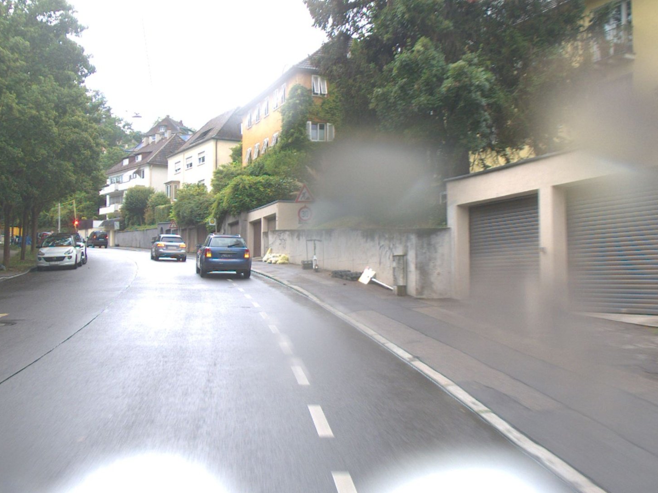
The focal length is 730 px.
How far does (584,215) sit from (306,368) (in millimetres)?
7258

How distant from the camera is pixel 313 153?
5300cm

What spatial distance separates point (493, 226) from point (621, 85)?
1509 cm

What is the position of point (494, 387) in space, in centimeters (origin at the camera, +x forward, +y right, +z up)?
(769, 171, -139)

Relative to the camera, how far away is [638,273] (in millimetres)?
12716

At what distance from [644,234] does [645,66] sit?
16933 mm

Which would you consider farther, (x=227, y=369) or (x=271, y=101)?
(x=271, y=101)

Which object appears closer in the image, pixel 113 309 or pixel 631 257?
pixel 631 257

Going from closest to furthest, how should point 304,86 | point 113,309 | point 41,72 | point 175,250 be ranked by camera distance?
point 113,309, point 41,72, point 175,250, point 304,86

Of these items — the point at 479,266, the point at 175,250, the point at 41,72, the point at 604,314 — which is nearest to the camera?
the point at 604,314

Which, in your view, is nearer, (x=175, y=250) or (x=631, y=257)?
(x=631, y=257)

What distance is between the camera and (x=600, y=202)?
13.5m

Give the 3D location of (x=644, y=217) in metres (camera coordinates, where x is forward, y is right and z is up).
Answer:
(12.55, 5.28, 0.46)

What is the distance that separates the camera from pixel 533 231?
50.0 feet

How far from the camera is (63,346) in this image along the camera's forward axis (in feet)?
31.6

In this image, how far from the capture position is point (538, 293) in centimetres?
1516

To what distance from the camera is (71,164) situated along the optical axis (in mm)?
36260

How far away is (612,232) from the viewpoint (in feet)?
43.3

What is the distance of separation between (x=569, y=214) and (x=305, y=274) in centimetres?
1255

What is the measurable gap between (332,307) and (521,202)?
4531 mm

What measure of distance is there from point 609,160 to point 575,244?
1.81 meters

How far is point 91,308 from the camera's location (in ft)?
47.0

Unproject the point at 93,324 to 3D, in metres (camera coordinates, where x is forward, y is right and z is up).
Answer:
(11.73, -3.82, -1.21)
